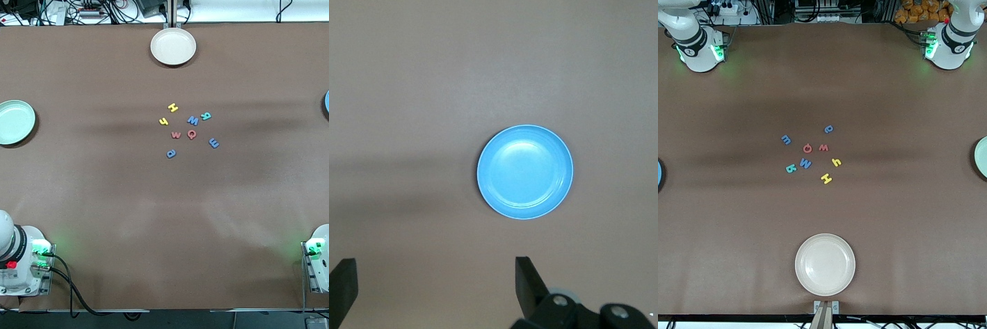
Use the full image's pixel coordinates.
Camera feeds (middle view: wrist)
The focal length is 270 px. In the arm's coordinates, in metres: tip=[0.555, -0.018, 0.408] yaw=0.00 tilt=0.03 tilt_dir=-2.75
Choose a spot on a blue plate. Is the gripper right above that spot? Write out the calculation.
Blue plate: pixel (524, 171)
Where the gripper would land: (452, 167)
Gap right in the image ≈ 0.152 m
Gap up in the image ≈ -0.011 m
Image right, in the arm's axes = (cos(yaw), sin(yaw)) = (cos(0.00), sin(0.00)) = (1.000, 0.000)
Image up, in the arm's axes = (-sin(yaw), cos(yaw)) = (0.000, 1.000)
Move = gap right * image right + gap up * image up = 0.152 * (1.000, 0.000) + (-0.011) * (0.000, 1.000) = (0.152, -0.011) m
Target = tip + move = (0.555, -0.018) + (0.152, -0.011) = (0.707, -0.029) m
Distance to move = sqrt(0.152^2 + (-0.011)^2) = 0.152 m
Lined up (within 0.02 m)? 0.152 >= 0.02, so no
